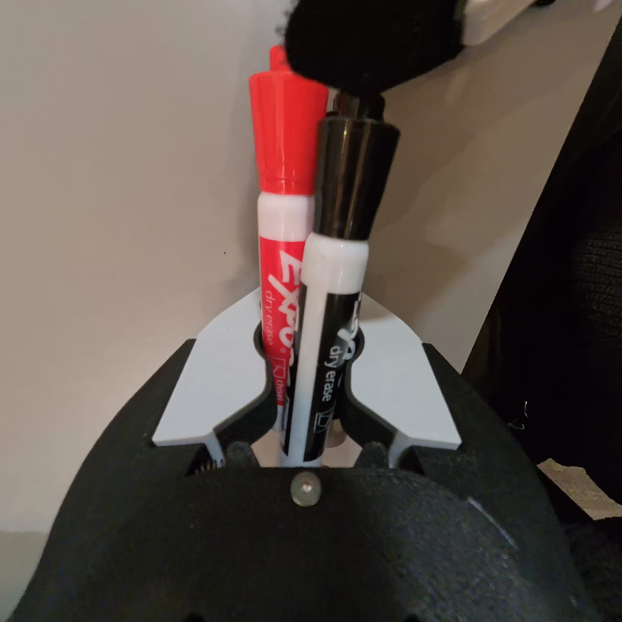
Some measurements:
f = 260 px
i need the depth for the spot at <396, 568>
Answer: around 4.1 cm
Relative to the camera, is the spot at <385, 431> farther off than the spot at <601, 135>?
Answer: no
Seen from the camera, which is farther off, the spot at <301, 133> or the spot at <219, 58>?
Answer: the spot at <219, 58>
Looking at this photo, what's the depth of the spot at <423, 256>?
Answer: around 15.3 cm
Guess how far the spot at <483, 286> is from the lens.
Answer: around 16.5 cm
